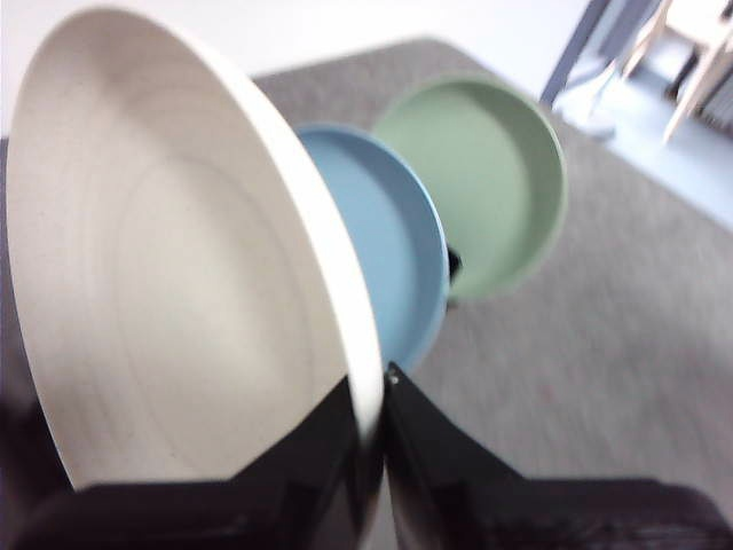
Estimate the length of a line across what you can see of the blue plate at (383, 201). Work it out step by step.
True size ≈ 15.2 cm
Opposite edges: (351, 130), (431, 344)
Size in pixels = √((431 − 351)² + (344 − 130)²) = 228 px
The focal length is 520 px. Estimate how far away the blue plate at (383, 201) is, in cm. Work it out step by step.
Depth = focal length × true size / size in pixels = 520 × 15.2 / 228 = 34.7 cm
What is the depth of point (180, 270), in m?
0.183
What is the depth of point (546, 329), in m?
0.525
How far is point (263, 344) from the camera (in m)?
0.165
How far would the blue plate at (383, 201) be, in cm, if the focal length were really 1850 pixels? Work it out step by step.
Depth = focal length × true size / size in pixels = 1850 × 15.2 / 228 = 123.3 cm
